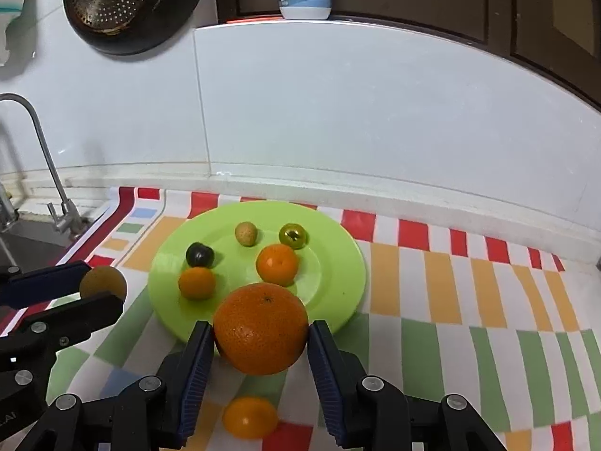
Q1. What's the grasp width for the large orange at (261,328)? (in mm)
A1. 38

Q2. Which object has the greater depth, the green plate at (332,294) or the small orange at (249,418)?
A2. green plate

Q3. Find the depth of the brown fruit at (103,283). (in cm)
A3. 13.6

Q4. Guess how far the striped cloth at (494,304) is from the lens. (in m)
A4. 0.246

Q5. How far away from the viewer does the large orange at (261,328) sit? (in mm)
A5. 107

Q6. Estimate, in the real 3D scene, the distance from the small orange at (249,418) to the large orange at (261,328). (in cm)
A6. 10.2

